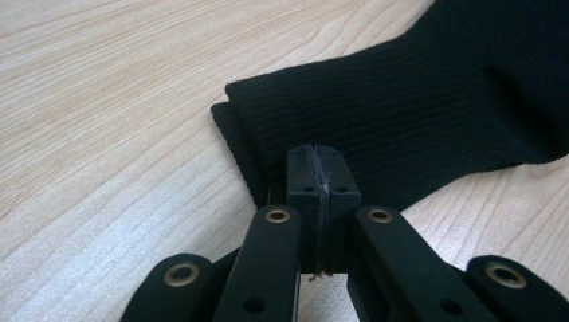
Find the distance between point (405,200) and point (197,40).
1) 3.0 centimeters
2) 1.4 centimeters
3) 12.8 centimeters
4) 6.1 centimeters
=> 3
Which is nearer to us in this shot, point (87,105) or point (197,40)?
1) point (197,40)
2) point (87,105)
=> 2
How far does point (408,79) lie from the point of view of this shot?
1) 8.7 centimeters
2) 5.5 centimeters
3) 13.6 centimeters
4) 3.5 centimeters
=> 3
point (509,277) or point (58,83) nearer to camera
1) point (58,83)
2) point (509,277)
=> 2
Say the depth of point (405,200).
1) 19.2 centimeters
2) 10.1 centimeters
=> 2
